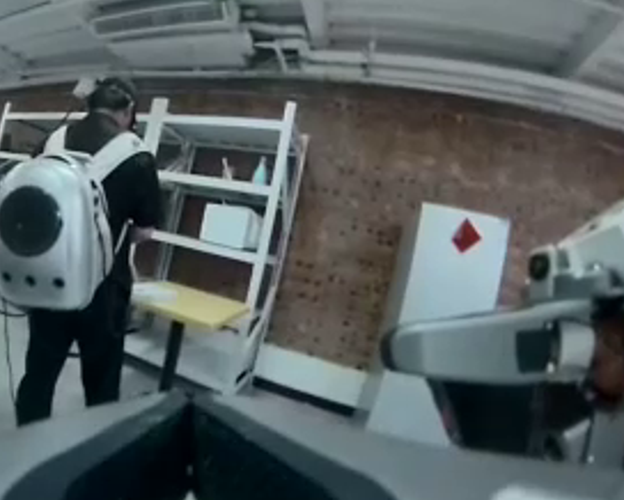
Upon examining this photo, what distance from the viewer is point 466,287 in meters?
1.957

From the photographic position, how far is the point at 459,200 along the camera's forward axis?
2576 millimetres

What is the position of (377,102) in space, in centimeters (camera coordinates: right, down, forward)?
(54.6, -112.0, 265.9)

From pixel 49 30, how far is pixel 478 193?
4176 millimetres

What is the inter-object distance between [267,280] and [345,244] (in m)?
0.636

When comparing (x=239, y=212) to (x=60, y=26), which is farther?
(x=60, y=26)

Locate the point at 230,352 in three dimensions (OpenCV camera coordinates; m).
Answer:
(-0.600, 0.808, 2.611)

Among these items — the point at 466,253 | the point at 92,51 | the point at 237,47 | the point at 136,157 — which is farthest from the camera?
the point at 92,51

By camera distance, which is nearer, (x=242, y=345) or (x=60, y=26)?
(x=242, y=345)

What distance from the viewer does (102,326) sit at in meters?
0.994

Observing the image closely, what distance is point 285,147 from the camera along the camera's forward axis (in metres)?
2.037

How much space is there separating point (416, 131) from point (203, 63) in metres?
1.811

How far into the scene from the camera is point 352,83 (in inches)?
105.74

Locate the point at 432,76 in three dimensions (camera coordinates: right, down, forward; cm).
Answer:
(89.9, -117.4, 237.4)

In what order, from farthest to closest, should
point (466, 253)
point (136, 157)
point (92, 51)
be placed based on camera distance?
point (92, 51) → point (466, 253) → point (136, 157)

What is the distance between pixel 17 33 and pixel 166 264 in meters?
3.132

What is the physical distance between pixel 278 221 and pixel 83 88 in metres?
1.990

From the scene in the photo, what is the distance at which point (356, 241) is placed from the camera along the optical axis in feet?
8.612

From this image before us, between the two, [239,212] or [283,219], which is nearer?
[239,212]

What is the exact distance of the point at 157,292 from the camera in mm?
1651

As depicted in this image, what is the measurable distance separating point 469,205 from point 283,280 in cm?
144.9

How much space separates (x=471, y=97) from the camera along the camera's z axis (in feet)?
8.544

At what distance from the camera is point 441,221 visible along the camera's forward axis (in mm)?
1982
